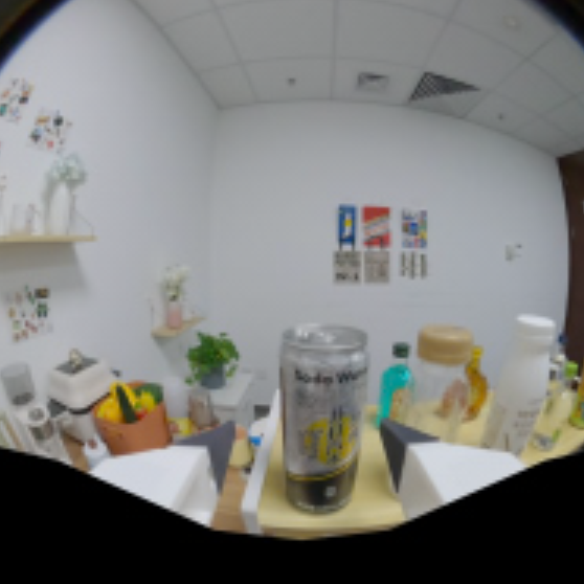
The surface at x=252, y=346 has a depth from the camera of 2.1 m.
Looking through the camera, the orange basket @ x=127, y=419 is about 0.5 m away.
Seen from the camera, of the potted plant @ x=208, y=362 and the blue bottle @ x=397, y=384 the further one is the potted plant.
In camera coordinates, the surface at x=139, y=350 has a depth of 1.1 m.
